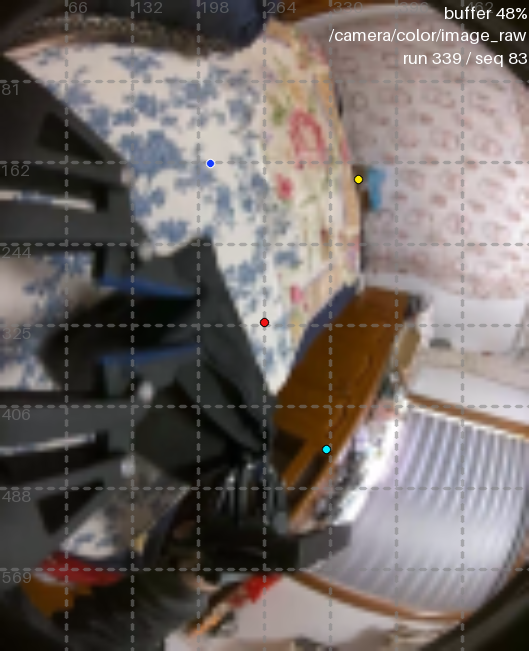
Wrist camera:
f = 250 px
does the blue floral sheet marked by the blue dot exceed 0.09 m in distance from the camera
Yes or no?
yes

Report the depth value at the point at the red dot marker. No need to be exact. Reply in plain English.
0.35 m, roughly.

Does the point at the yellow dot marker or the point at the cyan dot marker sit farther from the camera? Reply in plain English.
the point at the yellow dot marker

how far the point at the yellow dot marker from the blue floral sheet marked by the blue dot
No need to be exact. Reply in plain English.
The distance is about 1.65 m.

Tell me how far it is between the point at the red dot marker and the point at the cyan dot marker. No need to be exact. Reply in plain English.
That's roughly 1.06 m.

